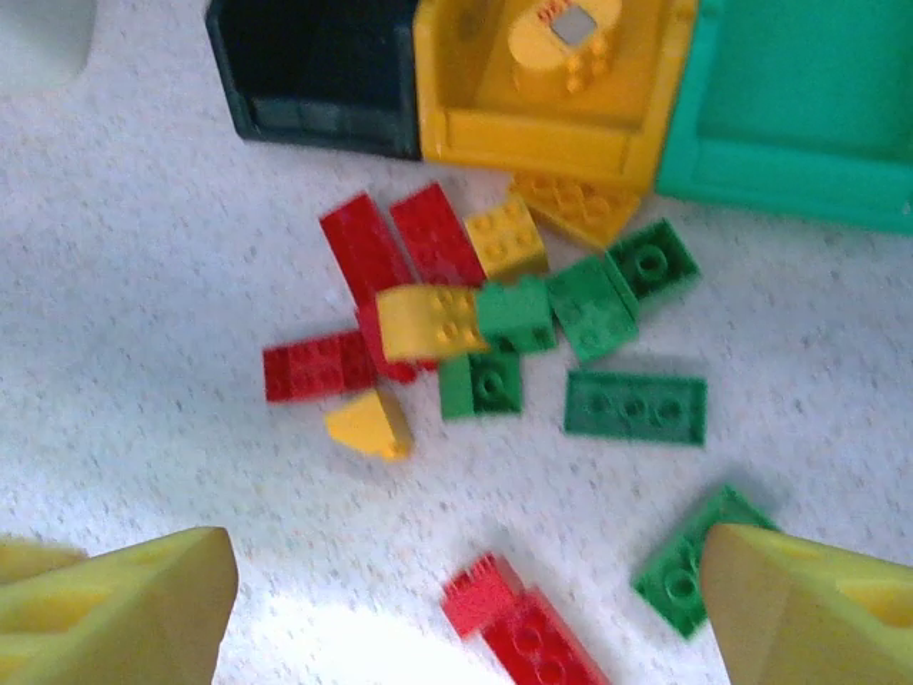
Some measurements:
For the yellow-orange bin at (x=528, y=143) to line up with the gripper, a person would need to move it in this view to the left.
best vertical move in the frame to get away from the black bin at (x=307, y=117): down
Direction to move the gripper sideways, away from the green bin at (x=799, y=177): left.
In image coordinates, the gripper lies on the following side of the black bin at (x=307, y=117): right.
